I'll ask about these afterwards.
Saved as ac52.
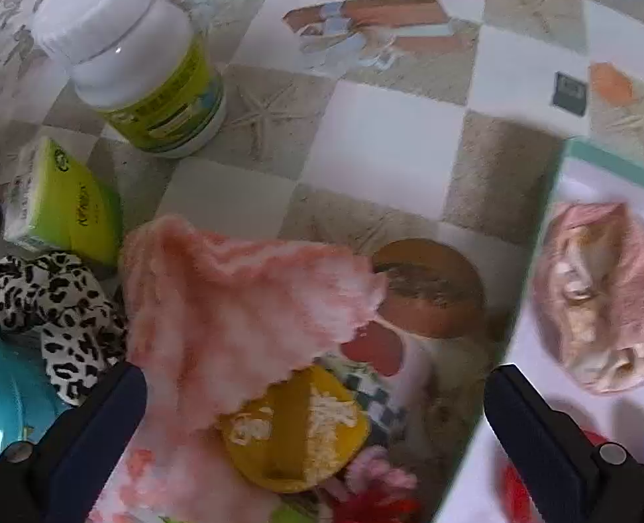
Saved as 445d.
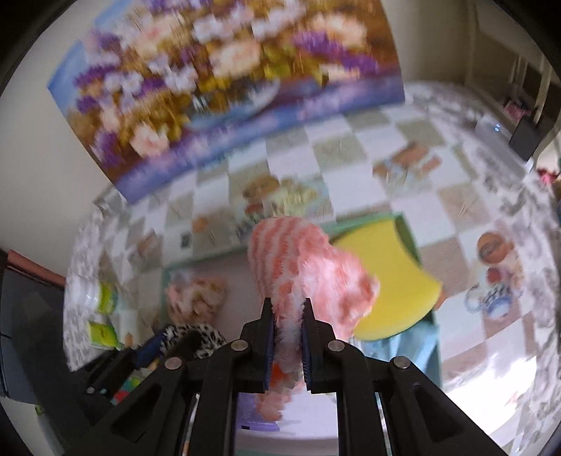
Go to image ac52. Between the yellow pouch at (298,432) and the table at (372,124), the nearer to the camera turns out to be the yellow pouch.
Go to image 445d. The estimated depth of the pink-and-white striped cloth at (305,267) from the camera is 10.5 cm.
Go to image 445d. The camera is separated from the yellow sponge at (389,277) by 15.0 cm.
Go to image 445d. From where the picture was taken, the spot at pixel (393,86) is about 23.9 cm away.
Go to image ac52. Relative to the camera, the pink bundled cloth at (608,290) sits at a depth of 12.3 cm.
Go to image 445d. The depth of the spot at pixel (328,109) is 28.2 cm.
